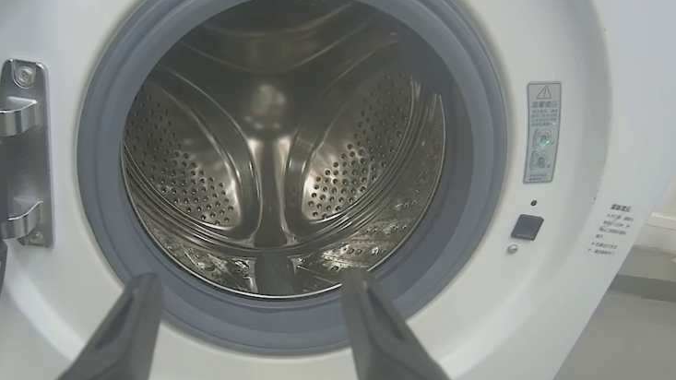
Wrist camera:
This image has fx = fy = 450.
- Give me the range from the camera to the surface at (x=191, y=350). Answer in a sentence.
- The surface at (x=191, y=350) lies at roughly 38.2cm from the camera.
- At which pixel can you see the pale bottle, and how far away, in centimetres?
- I can't find the pale bottle in this picture.
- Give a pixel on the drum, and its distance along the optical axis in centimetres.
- (x=275, y=157), 61.9cm
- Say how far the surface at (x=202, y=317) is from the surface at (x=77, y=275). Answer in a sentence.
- The surface at (x=202, y=317) and the surface at (x=77, y=275) are 10.7cm apart.
